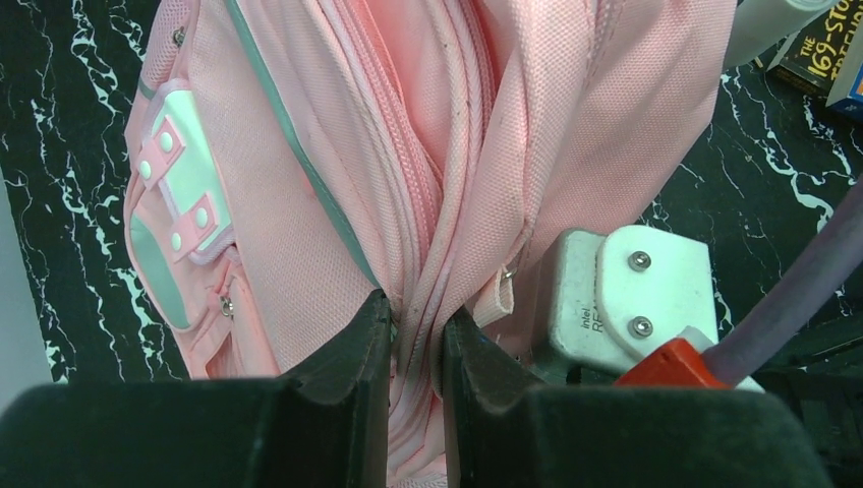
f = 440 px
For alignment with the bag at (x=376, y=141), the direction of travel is left.
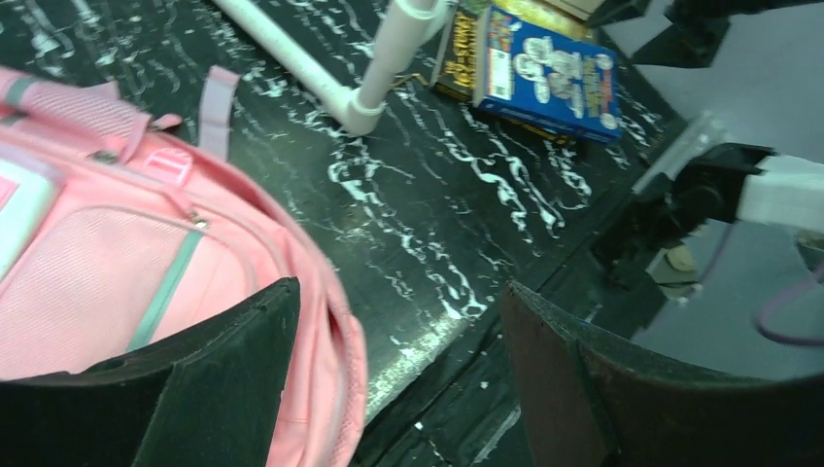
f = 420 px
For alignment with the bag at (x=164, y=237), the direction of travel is left.
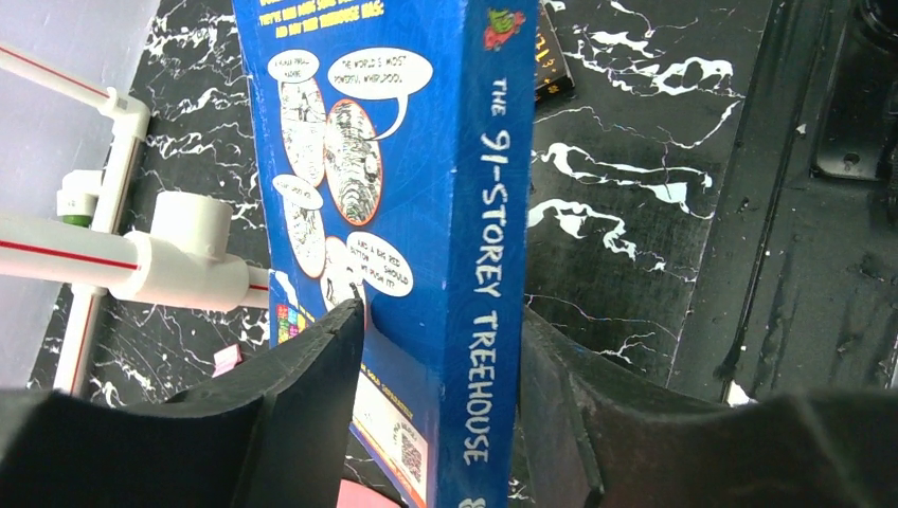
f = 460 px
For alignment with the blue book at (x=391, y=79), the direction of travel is left.
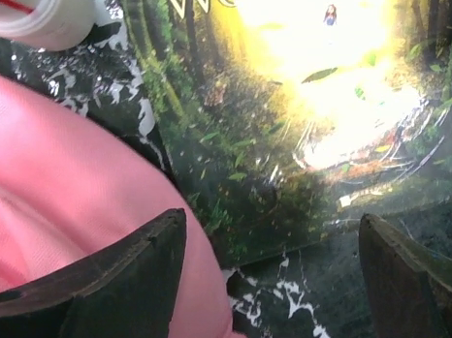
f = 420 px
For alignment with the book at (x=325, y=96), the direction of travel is right.
